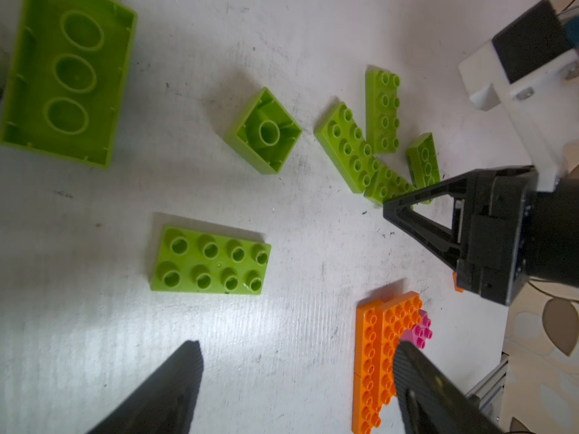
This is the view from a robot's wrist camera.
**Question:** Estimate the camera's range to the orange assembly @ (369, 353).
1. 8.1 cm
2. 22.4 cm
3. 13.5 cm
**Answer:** 2.

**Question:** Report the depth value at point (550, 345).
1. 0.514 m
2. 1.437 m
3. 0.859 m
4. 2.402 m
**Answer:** 1.

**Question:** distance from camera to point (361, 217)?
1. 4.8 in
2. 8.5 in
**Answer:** 2.

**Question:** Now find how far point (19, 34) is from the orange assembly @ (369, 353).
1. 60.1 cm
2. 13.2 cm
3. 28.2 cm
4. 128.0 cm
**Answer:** 3.

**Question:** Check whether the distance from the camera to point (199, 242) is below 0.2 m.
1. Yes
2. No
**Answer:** 1.

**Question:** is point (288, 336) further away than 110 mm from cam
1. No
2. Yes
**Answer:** 2.

